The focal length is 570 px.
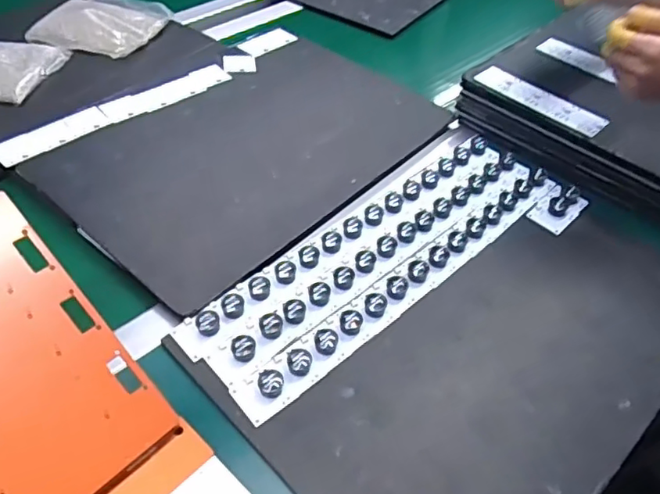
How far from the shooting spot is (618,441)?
1.636 feet

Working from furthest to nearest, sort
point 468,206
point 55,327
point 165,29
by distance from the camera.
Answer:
point 165,29 > point 468,206 > point 55,327

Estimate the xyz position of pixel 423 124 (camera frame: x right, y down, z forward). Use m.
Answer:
(0.127, -0.166, 0.781)

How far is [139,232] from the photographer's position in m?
0.63

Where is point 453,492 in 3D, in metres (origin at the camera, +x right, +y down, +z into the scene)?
(0.099, 0.197, 0.459)

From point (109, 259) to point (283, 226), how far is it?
187mm

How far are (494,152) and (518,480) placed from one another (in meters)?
0.43

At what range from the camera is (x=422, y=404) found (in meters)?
0.51

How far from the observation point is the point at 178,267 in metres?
0.60

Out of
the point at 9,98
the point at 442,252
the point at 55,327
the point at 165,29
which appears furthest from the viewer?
the point at 165,29

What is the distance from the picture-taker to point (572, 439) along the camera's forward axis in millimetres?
497

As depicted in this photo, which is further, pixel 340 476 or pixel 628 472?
pixel 628 472

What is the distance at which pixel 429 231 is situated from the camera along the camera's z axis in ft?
2.14

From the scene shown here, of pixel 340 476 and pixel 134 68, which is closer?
pixel 340 476

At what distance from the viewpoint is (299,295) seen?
0.59 m

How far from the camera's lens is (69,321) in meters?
0.44

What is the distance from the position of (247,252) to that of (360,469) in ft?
0.84

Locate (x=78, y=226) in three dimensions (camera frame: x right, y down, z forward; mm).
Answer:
(-276, -23, 630)

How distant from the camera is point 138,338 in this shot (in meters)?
0.54

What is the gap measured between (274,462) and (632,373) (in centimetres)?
34.4

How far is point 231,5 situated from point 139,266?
628mm

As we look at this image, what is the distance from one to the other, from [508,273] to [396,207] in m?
0.15

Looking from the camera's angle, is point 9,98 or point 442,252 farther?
point 9,98
